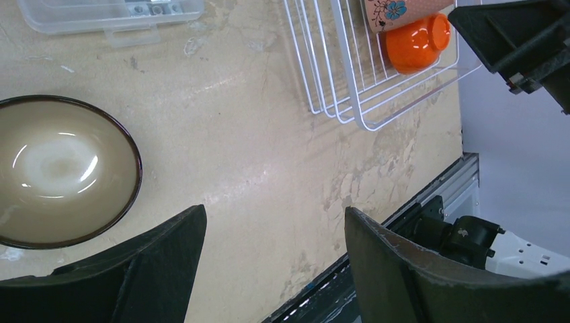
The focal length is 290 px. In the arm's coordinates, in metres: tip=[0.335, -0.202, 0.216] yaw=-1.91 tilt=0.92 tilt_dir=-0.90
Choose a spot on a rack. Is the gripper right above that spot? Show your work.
Rack: at (361, 68)
Spot straight below the gripper: (173, 168)
Error right in the picture ≈ 0.283 m
Error up in the picture ≈ 0.140 m
Picture right, in the arm's axes = (cos(yaw), sin(yaw)) = (cos(-1.91), sin(-1.91)) = (-0.333, -0.943)
Picture up, in the arm's axes = (-sin(yaw), cos(yaw)) = (0.943, -0.333)
Move = error right × picture right + error up × picture up = 0.283 × (-0.333, -0.943) + 0.140 × (0.943, -0.333) = (0.038, -0.313) m
New position = tip + move = (0.335, -0.202) + (0.038, -0.313) = (0.373, -0.515) m
Length of the move = √(0.038² + (-0.313)²) = 0.315 m
Lined up (within 0.02 m)? 0.315 ≥ 0.02, so no
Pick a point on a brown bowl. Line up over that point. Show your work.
Brown bowl: at (72, 165)
Spot straight below the gripper: (173, 168)
Error right in the picture ≈ -0.089 m
Error up in the picture ≈ 0.010 m
Picture right, in the arm's axes = (cos(yaw), sin(yaw)) = (cos(-1.91), sin(-1.91)) = (-0.333, -0.943)
Picture up, in the arm's axes = (-sin(yaw), cos(yaw)) = (0.943, -0.333)
Move = error right × picture right + error up × picture up = -0.089 × (-0.333, -0.943) + 0.010 × (0.943, -0.333) = (0.039, 0.081) m
New position = tip + move = (0.335, -0.202) + (0.039, 0.081) = (0.374, -0.121) m
Length of the move = √(0.039² + 0.081²) = 0.090 m
Lined up before moving (within 0.02 m)? 0.090 ≥ 0.02, so no
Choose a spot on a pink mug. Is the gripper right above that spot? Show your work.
Pink mug: at (390, 13)
Spot straight below the gripper: (173, 168)
Error right in the picture ≈ 0.263 m
Error up in the picture ≈ 0.198 m
Picture right, in the arm's axes = (cos(yaw), sin(yaw)) = (cos(-1.91), sin(-1.91)) = (-0.333, -0.943)
Picture up, in the arm's axes = (-sin(yaw), cos(yaw)) = (0.943, -0.333)
Move = error right × picture right + error up × picture up = 0.263 × (-0.333, -0.943) + 0.198 × (0.943, -0.333) = (0.099, -0.314) m
New position = tip + move = (0.335, -0.202) + (0.099, -0.314) = (0.434, -0.516) m
Length of the move = √(0.099² + (-0.314)²) = 0.329 m
Lined up (within 0.02 m)? 0.329 ≥ 0.02, so no
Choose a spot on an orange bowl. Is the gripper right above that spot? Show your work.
Orange bowl: at (416, 42)
Spot straight below the gripper: (173, 168)
Error right in the picture ≈ 0.333 m
Error up in the picture ≈ 0.176 m
Picture right, in the arm's axes = (cos(yaw), sin(yaw)) = (cos(-1.91), sin(-1.91)) = (-0.333, -0.943)
Picture up, in the arm's axes = (-sin(yaw), cos(yaw)) = (0.943, -0.333)
Move = error right × picture right + error up × picture up = 0.333 × (-0.333, -0.943) + 0.176 × (0.943, -0.333) = (0.055, -0.373) m
New position = tip + move = (0.335, -0.202) + (0.055, -0.373) = (0.390, -0.575) m
Length of the move = √(0.055² + (-0.373)²) = 0.377 m
Lined up (within 0.02 m)? 0.377 ≥ 0.02, so no
